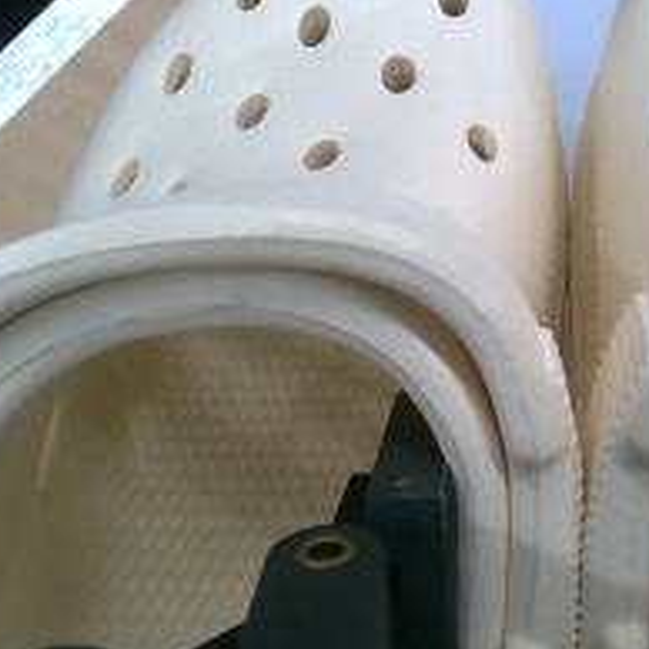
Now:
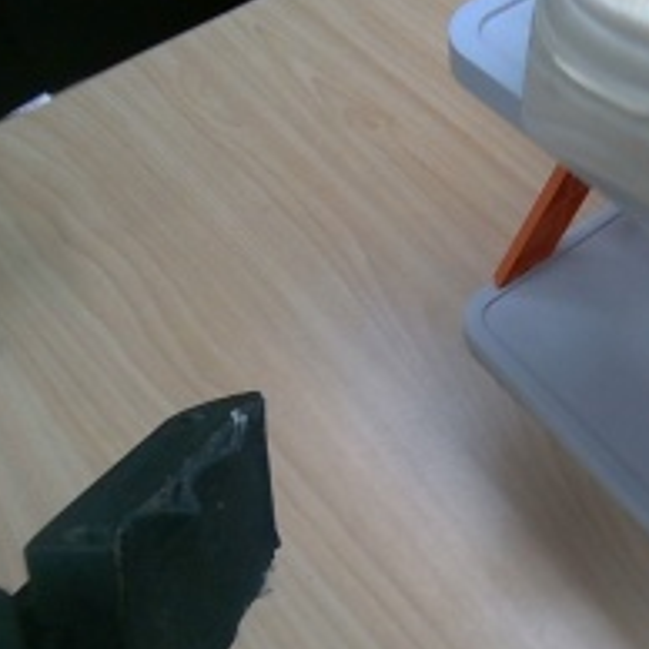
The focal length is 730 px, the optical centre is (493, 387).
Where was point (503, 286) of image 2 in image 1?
hidden
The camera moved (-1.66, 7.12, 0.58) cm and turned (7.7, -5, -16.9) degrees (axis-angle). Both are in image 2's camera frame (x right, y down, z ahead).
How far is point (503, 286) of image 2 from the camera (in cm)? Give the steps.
Same point in image 1: hidden, so can't triangulate
Depth by eye ≈ 38.0 cm
